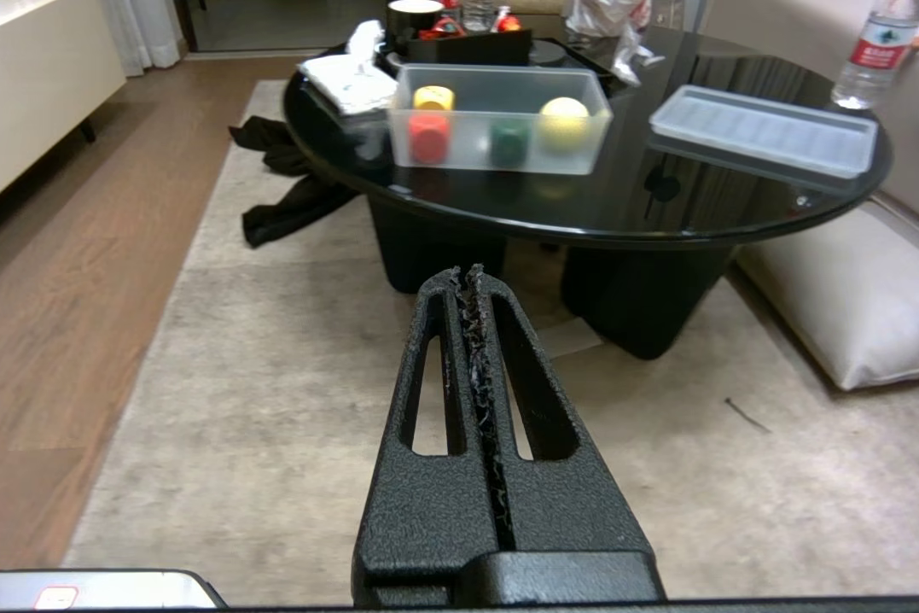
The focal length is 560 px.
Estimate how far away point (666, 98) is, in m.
0.86
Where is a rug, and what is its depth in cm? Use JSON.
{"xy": [793, 500], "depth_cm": 80.2}
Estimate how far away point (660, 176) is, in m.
0.68
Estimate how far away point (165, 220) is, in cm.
139.3
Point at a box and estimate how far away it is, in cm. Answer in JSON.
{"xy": [501, 137], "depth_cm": 65.7}
